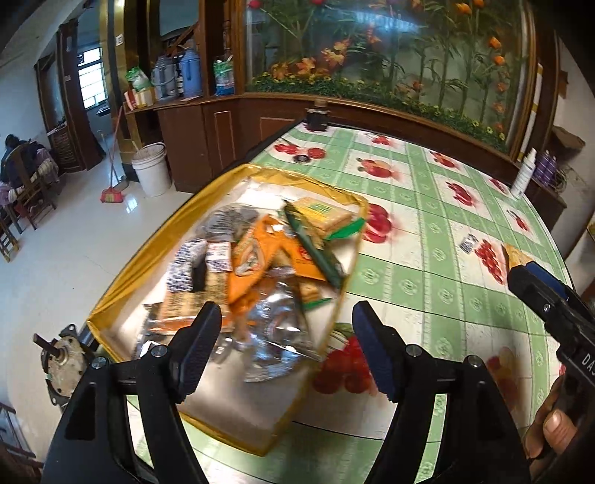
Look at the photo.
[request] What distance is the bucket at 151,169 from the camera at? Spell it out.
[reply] Sixty inches
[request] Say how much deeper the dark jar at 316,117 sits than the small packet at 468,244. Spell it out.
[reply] Eleven inches
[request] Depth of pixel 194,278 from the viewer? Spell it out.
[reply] Seven inches
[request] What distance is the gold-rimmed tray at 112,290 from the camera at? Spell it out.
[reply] Seven inches
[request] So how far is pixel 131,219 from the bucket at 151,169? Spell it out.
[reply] Seventeen inches
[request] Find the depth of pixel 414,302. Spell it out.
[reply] Eight inches
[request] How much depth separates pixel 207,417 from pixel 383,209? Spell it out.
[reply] Eight inches
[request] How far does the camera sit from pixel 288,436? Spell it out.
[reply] Five inches
